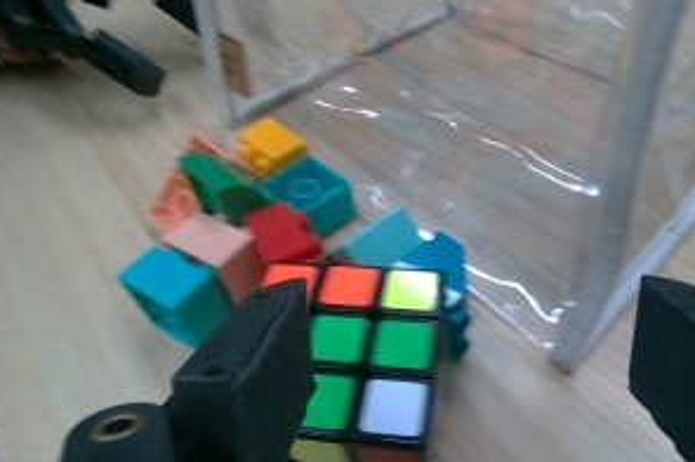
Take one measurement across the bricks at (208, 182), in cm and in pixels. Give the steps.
Actual span: about 3.6 cm
Endpoints: (179, 164), (253, 211)
Apparent span = sqrt((253 - 179)^2 + (211 - 164)^2) = 88 px
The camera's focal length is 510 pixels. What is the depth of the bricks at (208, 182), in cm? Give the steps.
Depth = focal length * actual span / apparent span = 510 * 3.6 / 88 = 20.9 cm
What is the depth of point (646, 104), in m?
0.121
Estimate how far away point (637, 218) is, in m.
0.247
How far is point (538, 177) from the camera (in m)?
0.270
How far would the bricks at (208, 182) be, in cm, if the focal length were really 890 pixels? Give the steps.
Depth = focal length * actual span / apparent span = 890 * 3.6 / 88 = 36.4 cm
